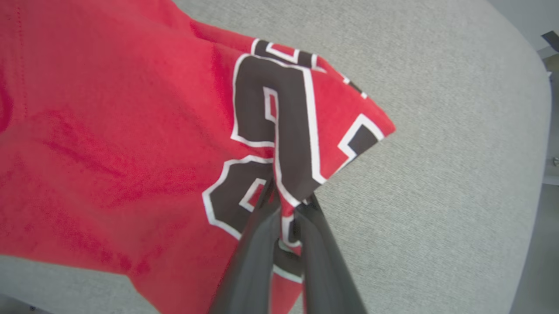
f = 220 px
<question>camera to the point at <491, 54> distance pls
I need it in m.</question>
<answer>0.238 metres</answer>
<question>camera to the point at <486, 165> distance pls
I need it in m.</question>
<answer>0.218 metres</answer>
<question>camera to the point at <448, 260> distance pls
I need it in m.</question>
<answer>0.200 metres</answer>
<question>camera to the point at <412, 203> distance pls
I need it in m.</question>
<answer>0.189 metres</answer>
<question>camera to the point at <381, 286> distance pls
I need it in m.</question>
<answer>0.182 metres</answer>
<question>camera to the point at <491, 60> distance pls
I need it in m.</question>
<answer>0.237 metres</answer>
